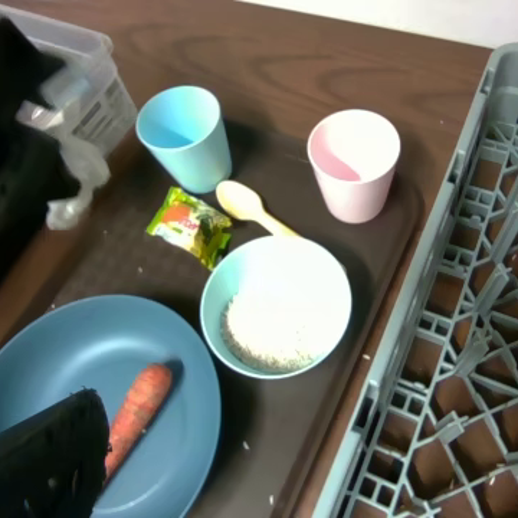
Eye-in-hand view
Operator: Horizontally, is the bowl at column 281, row 271 to the left or right of the gripper in the frame?
Robot: left
Operator: If the carrot were picked up and set down at the bowl at column 281, row 271, which way would it have moved across the image: left or right?
Robot: right
Operator: Say whether the carrot appears up or down from the bowl at column 281, row 271 in the image.
Robot: down
